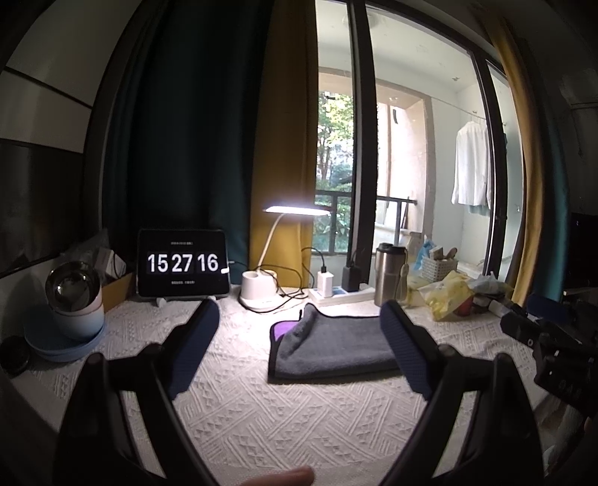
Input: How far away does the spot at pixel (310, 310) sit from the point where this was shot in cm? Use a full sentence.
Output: Looking through the camera, the spot at pixel (310, 310) is about 44.2 cm away.
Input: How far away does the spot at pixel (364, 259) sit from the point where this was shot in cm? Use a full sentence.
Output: Looking through the camera, the spot at pixel (364, 259) is about 76.8 cm away.
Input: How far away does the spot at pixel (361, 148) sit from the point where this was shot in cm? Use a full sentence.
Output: Looking through the camera, the spot at pixel (361, 148) is about 70.7 cm away.
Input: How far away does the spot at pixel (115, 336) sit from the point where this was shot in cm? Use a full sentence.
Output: Looking through the camera, the spot at pixel (115, 336) is about 30.2 cm away.
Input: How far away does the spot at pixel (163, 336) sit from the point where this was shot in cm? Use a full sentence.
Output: Looking through the camera, the spot at pixel (163, 336) is about 34.9 cm away.
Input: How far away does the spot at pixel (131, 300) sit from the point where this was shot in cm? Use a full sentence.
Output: Looking through the camera, the spot at pixel (131, 300) is about 45.3 cm away.
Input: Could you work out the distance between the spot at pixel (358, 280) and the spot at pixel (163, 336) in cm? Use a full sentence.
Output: Going straight from the spot at pixel (358, 280) to the spot at pixel (163, 336) covers 49.5 cm.
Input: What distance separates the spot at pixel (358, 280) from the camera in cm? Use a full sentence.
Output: The spot at pixel (358, 280) has a depth from the camera of 60.5 cm.
